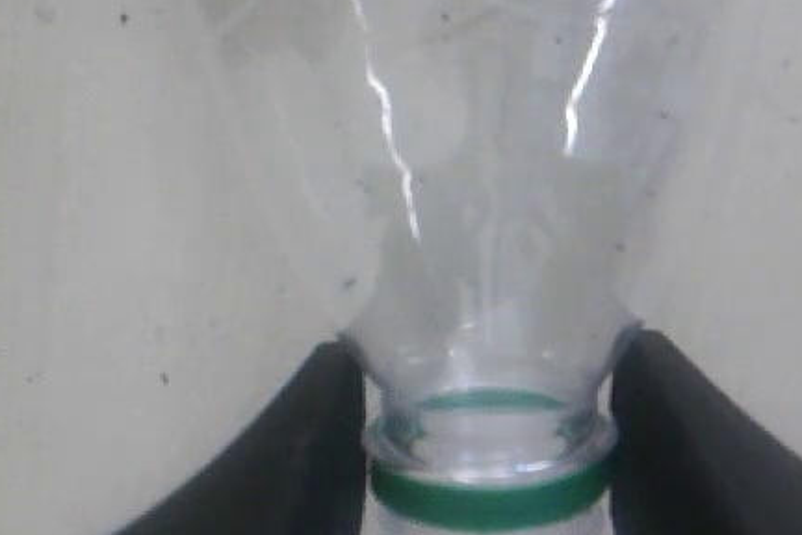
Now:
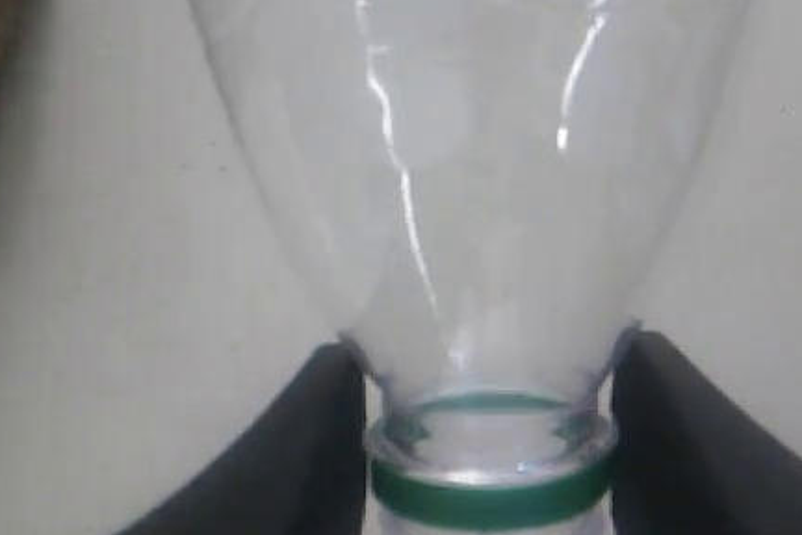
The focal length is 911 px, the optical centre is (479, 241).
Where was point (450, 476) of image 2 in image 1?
moved
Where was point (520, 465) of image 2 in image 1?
moved
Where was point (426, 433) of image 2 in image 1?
moved
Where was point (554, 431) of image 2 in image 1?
moved
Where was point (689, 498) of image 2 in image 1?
on the gripper
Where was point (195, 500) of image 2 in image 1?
on the gripper
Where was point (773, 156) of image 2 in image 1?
out of view
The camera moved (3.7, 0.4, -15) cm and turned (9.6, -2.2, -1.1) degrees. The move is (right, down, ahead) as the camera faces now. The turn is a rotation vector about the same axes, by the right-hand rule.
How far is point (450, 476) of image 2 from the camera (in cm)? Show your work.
Same point in image 1: it moved, so can't triangulate
Estimated depth ~ 10.7 cm
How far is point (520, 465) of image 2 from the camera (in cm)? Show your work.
Same point in image 1: it moved, so can't triangulate
Estimated depth ~ 10.8 cm
